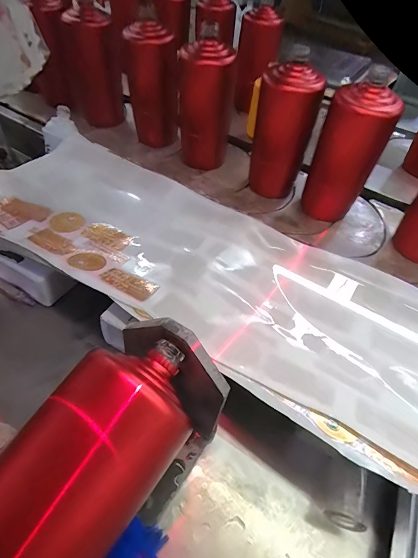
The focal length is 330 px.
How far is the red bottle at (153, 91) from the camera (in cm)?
55.0
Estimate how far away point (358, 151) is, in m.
0.416
